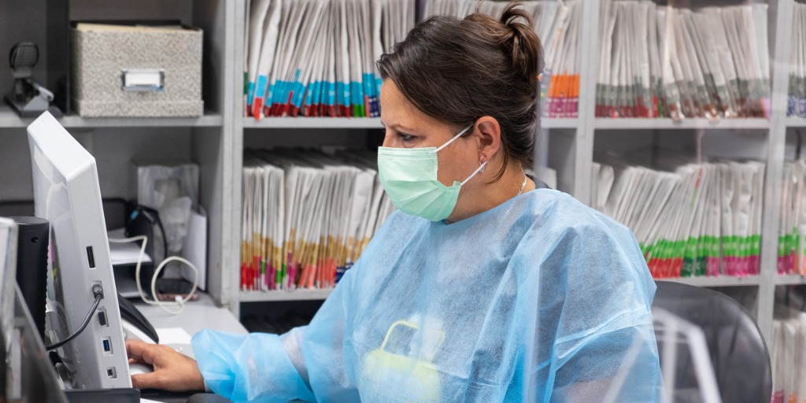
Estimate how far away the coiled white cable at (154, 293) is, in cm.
208.6
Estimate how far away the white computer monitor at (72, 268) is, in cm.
110.8
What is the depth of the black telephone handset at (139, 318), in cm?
166.7
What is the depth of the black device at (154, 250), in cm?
213.7
